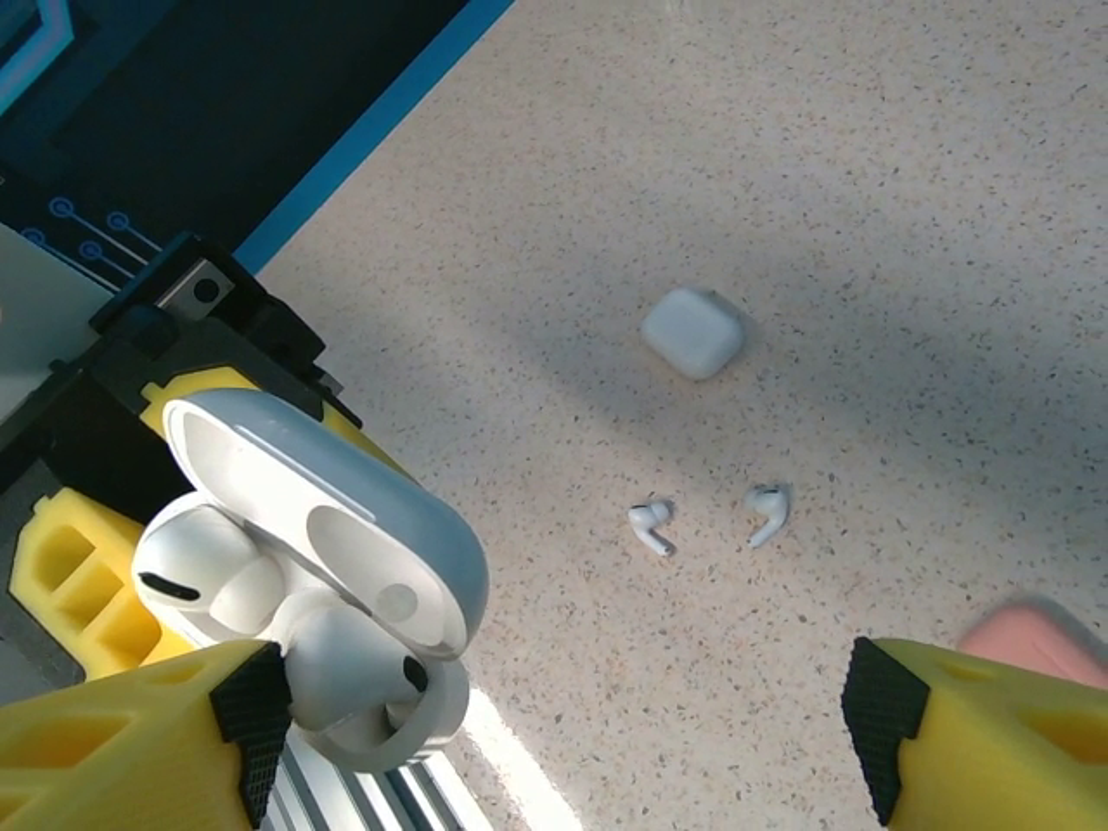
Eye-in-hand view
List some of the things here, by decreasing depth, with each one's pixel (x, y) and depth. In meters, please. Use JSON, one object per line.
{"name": "black blue mat", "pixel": [127, 127], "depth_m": 0.583}
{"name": "white wireless earbud", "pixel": [644, 520], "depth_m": 0.374}
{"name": "white wireless earbud", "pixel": [773, 502], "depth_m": 0.348}
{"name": "white wireless earbud", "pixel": [196, 560], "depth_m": 0.101}
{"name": "white wireless earbud", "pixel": [340, 663], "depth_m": 0.095}

